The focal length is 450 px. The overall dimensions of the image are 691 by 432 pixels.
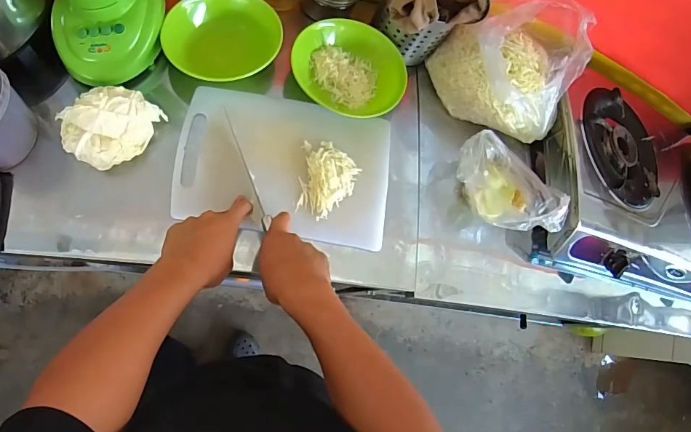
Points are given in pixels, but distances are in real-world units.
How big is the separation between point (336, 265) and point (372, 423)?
276mm

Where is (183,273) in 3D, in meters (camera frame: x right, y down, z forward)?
(-0.163, 0.056, 0.428)

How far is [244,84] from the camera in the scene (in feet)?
2.17

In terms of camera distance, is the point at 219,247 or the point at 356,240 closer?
the point at 219,247

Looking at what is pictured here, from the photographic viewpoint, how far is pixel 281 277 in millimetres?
490

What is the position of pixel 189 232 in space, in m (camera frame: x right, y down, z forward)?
(-0.176, 0.016, 0.487)

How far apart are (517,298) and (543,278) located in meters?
0.07

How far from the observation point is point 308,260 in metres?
0.51

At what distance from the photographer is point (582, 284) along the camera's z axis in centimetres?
75.8

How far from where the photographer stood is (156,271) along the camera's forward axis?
0.42 meters

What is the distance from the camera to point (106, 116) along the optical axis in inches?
20.17

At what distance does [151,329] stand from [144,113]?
12.66 inches

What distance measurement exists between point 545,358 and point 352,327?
143.2cm

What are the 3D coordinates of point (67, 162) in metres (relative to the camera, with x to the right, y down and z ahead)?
(-0.399, -0.097, 0.564)

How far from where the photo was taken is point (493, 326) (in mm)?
1552

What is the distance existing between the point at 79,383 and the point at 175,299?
0.463 feet

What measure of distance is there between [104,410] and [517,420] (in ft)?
5.22

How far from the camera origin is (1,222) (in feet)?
1.65

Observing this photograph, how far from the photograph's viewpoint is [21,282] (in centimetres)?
114.2
